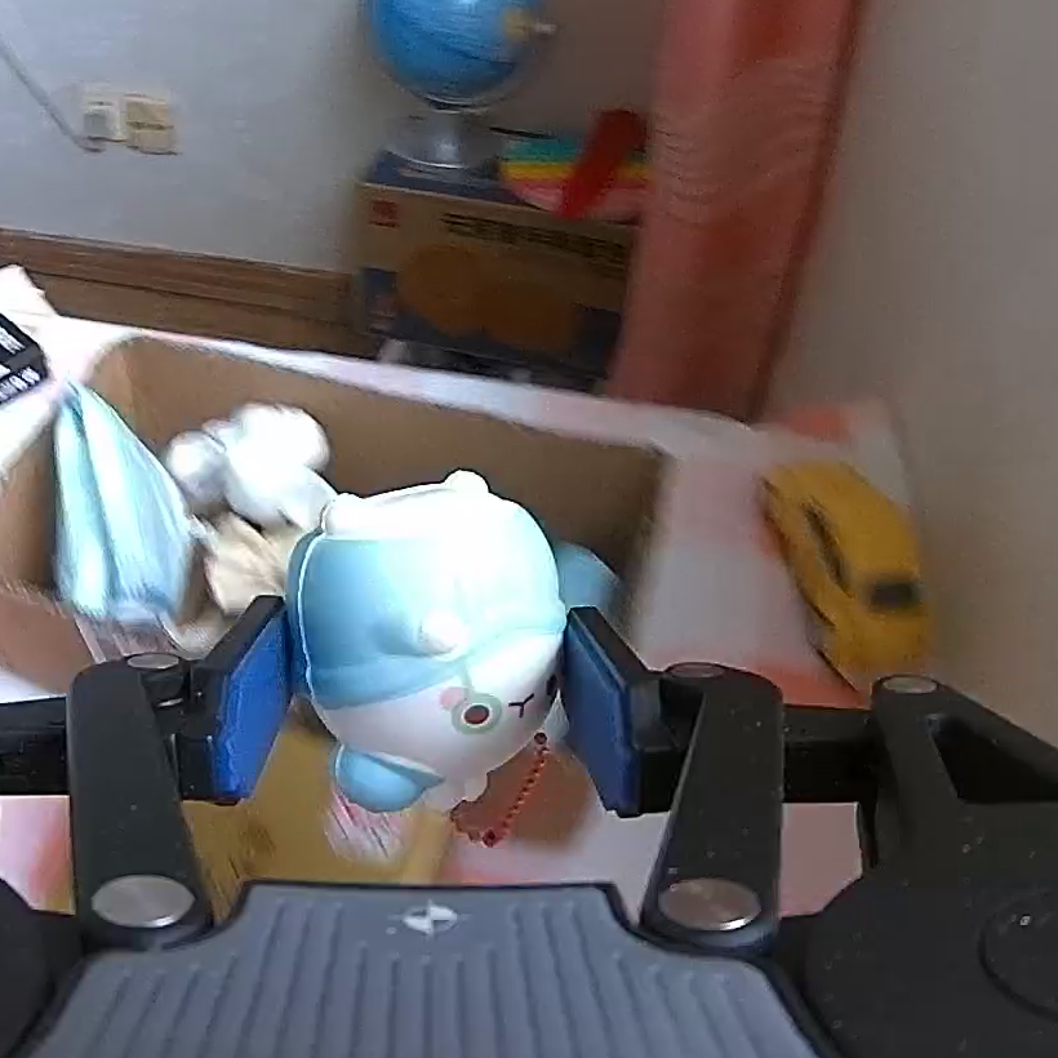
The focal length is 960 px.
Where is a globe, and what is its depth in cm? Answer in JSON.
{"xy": [450, 8], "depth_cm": 96.5}
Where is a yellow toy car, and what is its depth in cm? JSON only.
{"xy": [852, 550], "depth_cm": 35.3}
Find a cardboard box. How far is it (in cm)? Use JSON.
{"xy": [472, 270], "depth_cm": 109.9}
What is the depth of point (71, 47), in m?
1.304
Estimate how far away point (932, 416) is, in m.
0.426
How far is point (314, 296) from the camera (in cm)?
144.7
